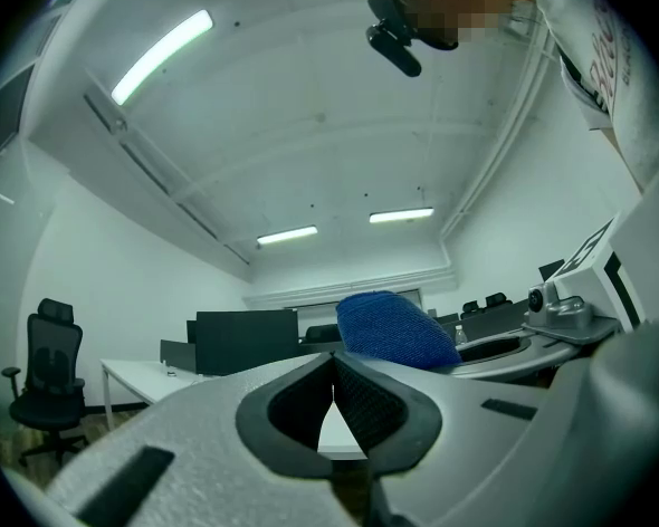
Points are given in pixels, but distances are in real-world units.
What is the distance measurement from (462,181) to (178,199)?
17.396ft

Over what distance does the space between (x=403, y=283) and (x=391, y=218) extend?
157.4 cm

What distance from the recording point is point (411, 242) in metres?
3.782

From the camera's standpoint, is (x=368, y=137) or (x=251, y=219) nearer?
(x=368, y=137)

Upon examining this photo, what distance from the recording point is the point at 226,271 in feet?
11.415

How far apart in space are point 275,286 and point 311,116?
3.600 meters

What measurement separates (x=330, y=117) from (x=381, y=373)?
2541mm

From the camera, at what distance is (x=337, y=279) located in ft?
12.696

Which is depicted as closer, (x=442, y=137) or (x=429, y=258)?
(x=442, y=137)

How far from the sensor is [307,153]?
220.4 centimetres

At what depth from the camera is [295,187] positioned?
8.988 ft

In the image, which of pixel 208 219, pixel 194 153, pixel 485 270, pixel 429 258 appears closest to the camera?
pixel 194 153

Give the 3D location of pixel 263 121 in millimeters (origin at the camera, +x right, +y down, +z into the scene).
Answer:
(-835, -1824, 1706)

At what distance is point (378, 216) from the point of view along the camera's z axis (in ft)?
8.974

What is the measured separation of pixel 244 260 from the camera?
14.231 feet

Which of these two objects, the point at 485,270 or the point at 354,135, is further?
the point at 485,270

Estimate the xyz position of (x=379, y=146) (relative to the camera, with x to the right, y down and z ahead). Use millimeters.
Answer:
(727, -1718, 2157)

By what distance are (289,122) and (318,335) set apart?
2585 millimetres

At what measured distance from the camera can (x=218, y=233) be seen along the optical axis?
3456mm

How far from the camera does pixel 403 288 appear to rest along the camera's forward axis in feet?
11.967

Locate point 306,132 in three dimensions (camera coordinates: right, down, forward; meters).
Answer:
(-0.297, -1.741, 1.910)

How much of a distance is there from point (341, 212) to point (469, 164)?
261.5 centimetres

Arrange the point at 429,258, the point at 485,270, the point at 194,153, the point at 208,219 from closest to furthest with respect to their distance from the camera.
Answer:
the point at 194,153
the point at 485,270
the point at 208,219
the point at 429,258
